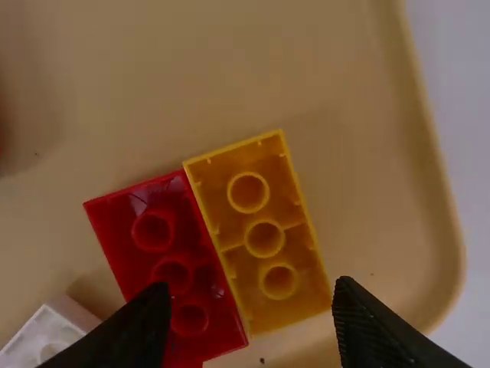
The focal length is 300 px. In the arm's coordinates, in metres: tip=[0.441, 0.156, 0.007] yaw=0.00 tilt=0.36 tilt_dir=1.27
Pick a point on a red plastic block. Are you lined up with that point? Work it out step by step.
Red plastic block: pixel (171, 245)
Going straight down, the gripper lands at: (251, 288)
Offset right in the image ≈ -0.026 m
Offset up in the image ≈ 0.015 m
Image right, in the arm's axes = (cos(yaw), sin(yaw)) = (cos(0.00), sin(0.00)) = (1.000, 0.000)
Image up, in the arm's axes = (-sin(yaw), cos(yaw)) = (0.000, 1.000)
Move = offset right × image right + offset up × image up = -0.026 × (1.000, 0.000) + 0.015 × (0.000, 1.000) = (-0.026, 0.015) m
Target = tip + move = (0.441, 0.156) + (-0.026, 0.015) = (0.415, 0.171) m
Length of the move = √((-0.026)² + 0.015²) = 0.030 m
Lined up (within 0.02 m)? 0.030 ≥ 0.02, so no
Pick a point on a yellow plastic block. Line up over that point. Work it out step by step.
Yellow plastic block: pixel (286, 308)
Going straight down, the gripper lands at: (251, 288)
Offset right in the image ≈ 0.012 m
Offset up in the image ≈ -0.009 m
Image right, in the arm's axes = (cos(yaw), sin(yaw)) = (cos(0.00), sin(0.00)) = (1.000, 0.000)
Image up, in the arm's axes = (-sin(yaw), cos(yaw)) = (0.000, 1.000)
Move = offset right × image right + offset up × image up = 0.012 × (1.000, 0.000) + (-0.009) × (0.000, 1.000) = (0.012, -0.009) m
Target = tip + move = (0.441, 0.156) + (0.012, -0.009) = (0.453, 0.147) m
Length of the move = √(0.012² + (-0.009)²) = 0.015 m
Lined up already (within 0.02 m)? 0.015 < 0.02, so yes
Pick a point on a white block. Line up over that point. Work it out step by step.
White block: pixel (45, 334)
Going straight down, the gripper lands at: (251, 288)
Offset right in the image ≈ -0.075 m
Offset up in the image ≈ -0.021 m
Image right, in the arm's axes = (cos(yaw), sin(yaw)) = (cos(0.00), sin(0.00)) = (1.000, 0.000)
Image up, in the arm's axes = (-sin(yaw), cos(yaw)) = (0.000, 1.000)
Move = offset right × image right + offset up × image up = -0.075 × (1.000, 0.000) + (-0.021) × (0.000, 1.000) = (-0.075, -0.021) m
Target = tip + move = (0.441, 0.156) + (-0.075, -0.021) = (0.366, 0.135) m
Length of the move = √((-0.075)² + (-0.021)²) = 0.078 m
Lined up already (within 0.02 m)? 0.078 ≥ 0.02, so no
